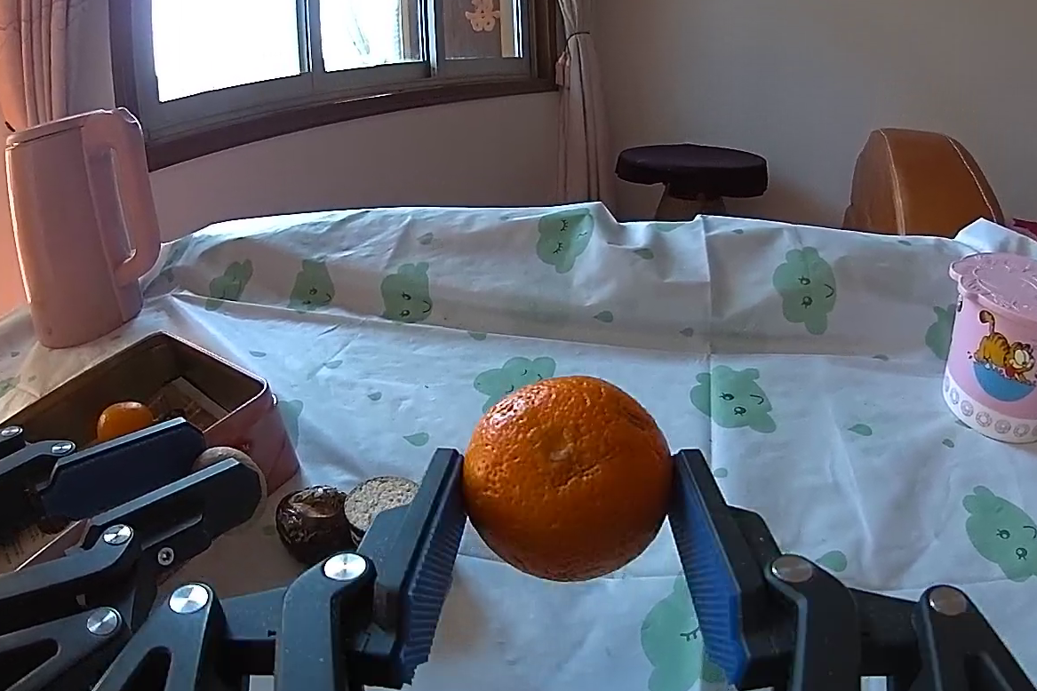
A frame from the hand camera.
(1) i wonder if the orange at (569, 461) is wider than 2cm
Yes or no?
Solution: Yes
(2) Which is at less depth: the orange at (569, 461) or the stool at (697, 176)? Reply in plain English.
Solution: Going with the orange.
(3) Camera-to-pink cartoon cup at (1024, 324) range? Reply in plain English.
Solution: The camera is 20.5cm from the pink cartoon cup at (1024, 324).
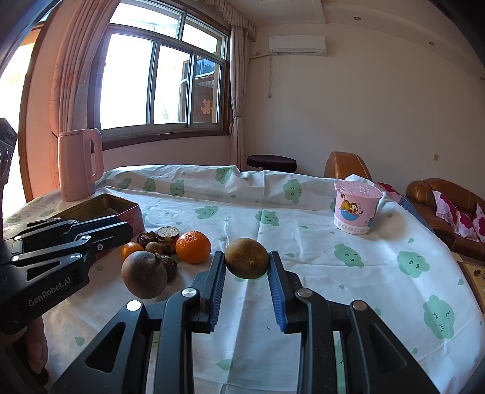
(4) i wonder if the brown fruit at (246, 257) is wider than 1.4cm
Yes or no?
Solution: Yes
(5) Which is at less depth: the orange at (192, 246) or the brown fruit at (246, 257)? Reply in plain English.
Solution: Going with the brown fruit.
